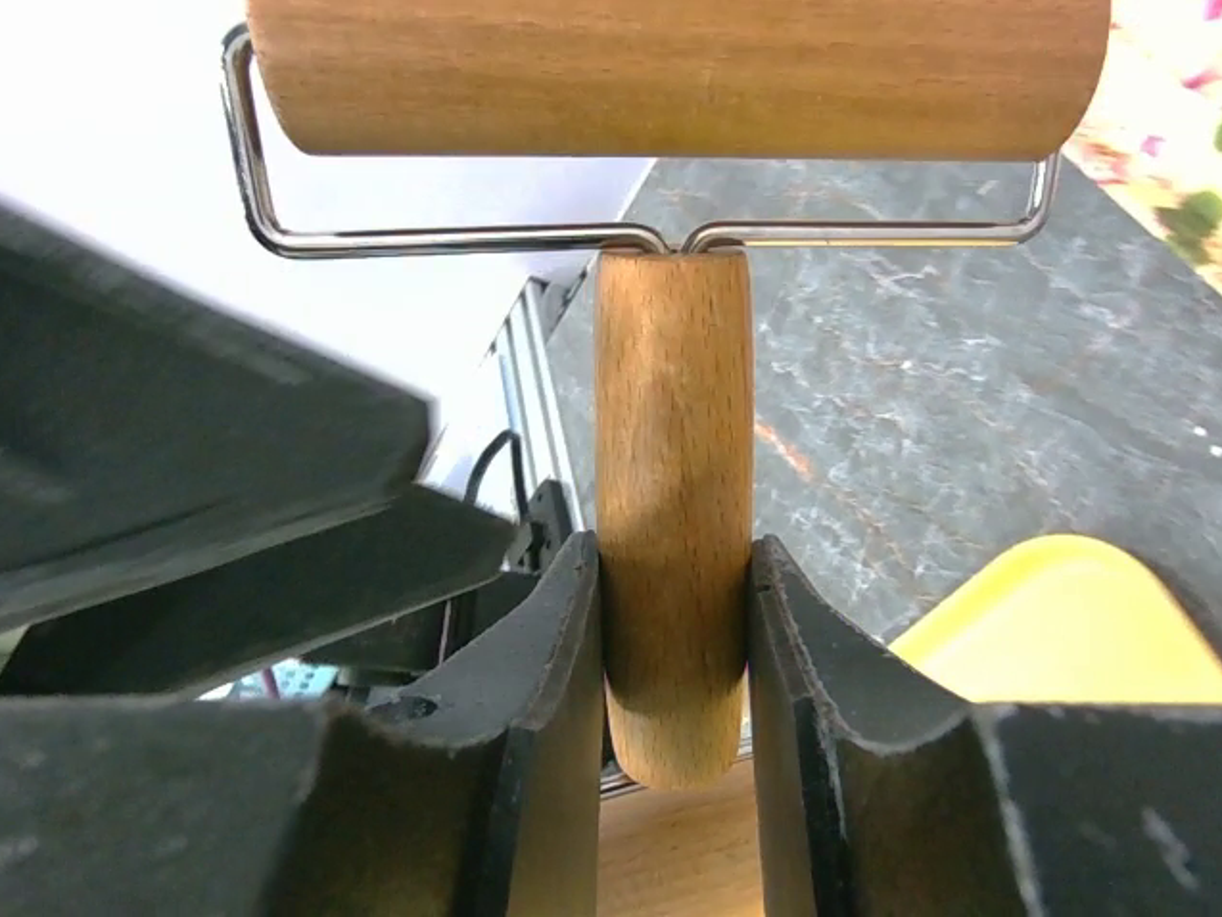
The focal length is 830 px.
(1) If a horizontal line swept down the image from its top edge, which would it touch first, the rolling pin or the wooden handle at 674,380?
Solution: The rolling pin
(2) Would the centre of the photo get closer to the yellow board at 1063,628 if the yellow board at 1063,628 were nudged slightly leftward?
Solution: Yes
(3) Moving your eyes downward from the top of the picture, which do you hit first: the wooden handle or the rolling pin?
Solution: The rolling pin
